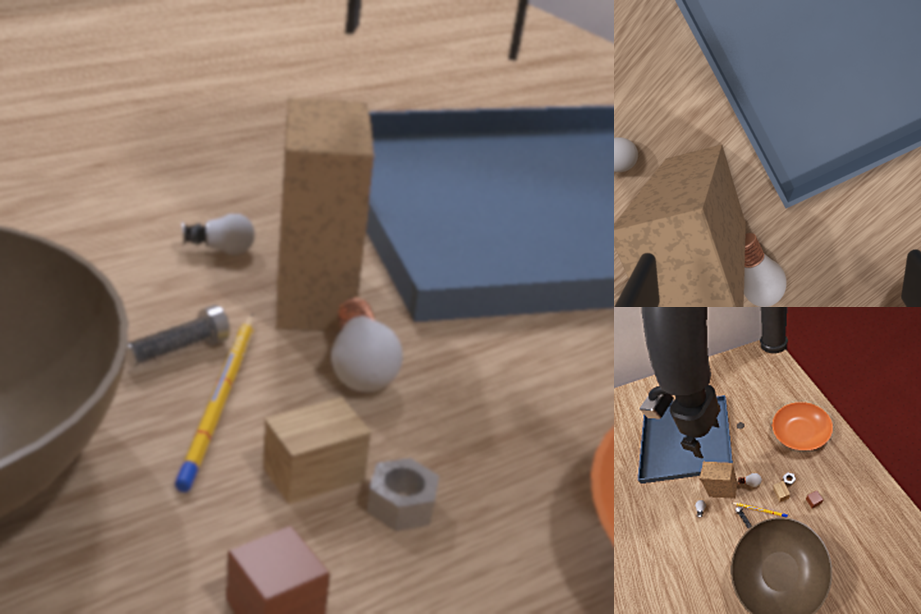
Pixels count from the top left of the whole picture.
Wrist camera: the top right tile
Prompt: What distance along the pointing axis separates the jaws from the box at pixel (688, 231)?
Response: The box at pixel (688, 231) is 3.7 cm ahead.

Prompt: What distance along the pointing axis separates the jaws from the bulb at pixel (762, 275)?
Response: The bulb at pixel (762, 275) is 10.8 cm ahead.

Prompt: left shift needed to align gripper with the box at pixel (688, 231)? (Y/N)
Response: Y

